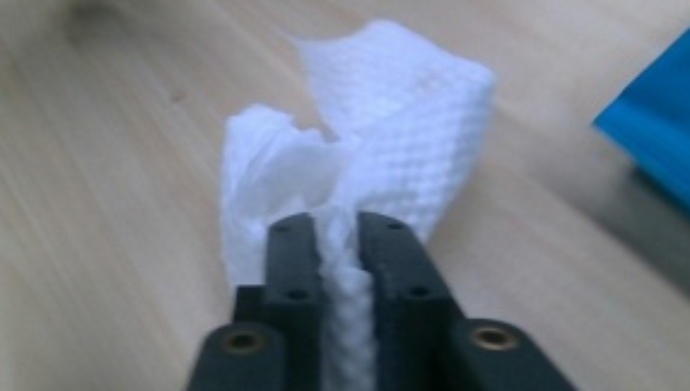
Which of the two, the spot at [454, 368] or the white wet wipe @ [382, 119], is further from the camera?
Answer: white wet wipe @ [382, 119]
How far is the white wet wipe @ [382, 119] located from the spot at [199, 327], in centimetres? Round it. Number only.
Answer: 8
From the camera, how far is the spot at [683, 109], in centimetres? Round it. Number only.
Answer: 12
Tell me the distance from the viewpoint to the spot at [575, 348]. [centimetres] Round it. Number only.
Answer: 13
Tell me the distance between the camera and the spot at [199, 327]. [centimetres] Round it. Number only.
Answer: 13
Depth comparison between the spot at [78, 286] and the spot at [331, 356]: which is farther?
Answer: spot at [78, 286]
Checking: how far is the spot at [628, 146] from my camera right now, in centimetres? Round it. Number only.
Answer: 13
